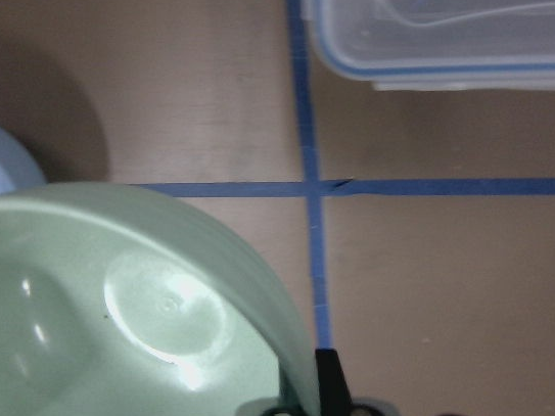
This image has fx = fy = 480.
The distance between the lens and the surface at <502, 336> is 30.0 centimetres.
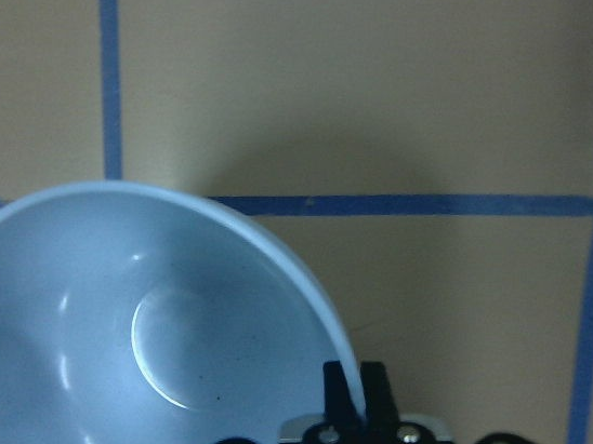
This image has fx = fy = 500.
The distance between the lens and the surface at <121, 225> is 17.5 centimetres.
